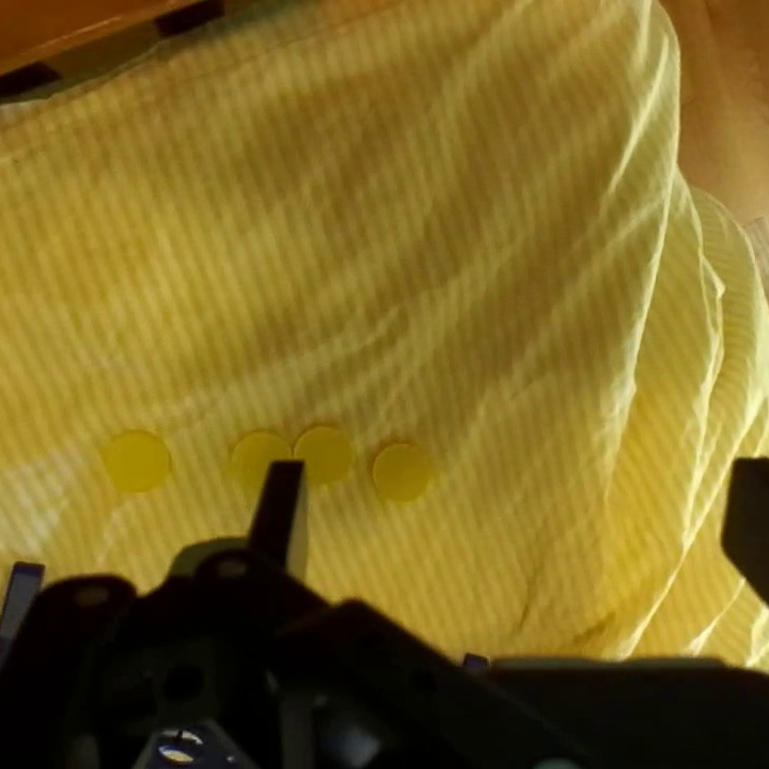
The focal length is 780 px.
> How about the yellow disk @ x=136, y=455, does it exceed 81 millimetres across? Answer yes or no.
No.
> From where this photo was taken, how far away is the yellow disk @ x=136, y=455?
Depth: 403 millimetres.
